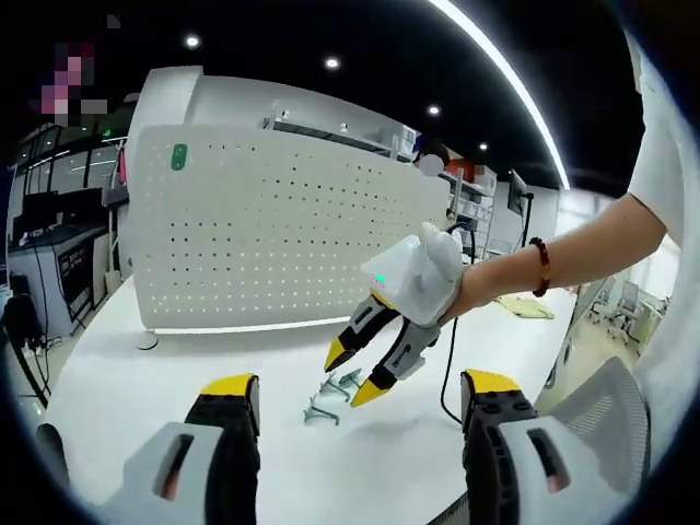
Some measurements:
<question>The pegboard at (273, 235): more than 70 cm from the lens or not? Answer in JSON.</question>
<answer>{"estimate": false}</answer>
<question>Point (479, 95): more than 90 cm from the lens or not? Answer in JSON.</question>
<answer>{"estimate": true}</answer>
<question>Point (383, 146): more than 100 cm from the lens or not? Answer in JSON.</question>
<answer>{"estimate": true}</answer>
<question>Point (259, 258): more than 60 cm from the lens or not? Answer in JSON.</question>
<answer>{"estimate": false}</answer>
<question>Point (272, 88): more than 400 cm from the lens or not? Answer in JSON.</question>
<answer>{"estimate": false}</answer>
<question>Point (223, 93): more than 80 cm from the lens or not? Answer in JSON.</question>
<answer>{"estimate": true}</answer>
